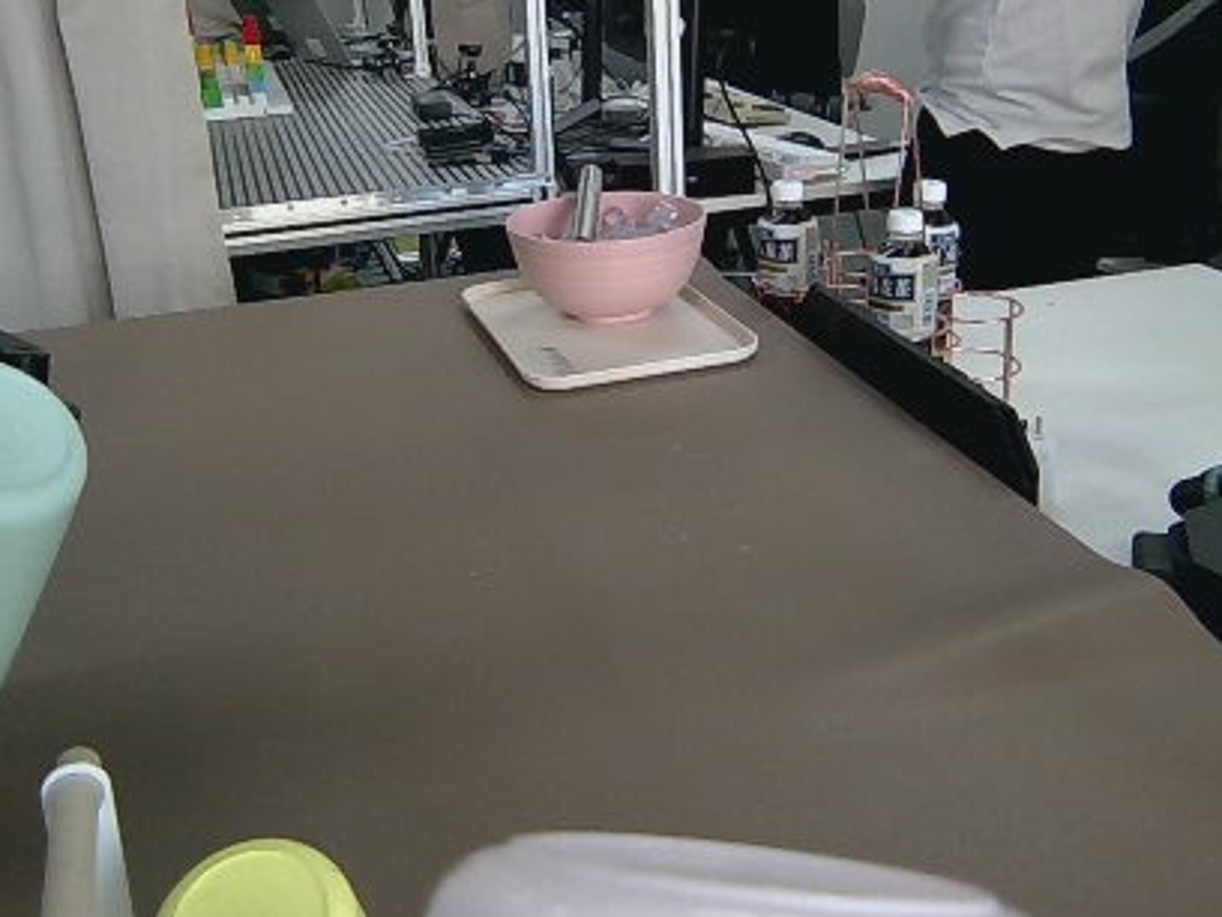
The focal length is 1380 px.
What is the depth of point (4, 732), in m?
0.75
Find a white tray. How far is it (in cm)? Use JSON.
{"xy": [561, 355], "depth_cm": 126.8}
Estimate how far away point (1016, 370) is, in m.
1.33
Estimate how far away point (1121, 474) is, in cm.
119.8
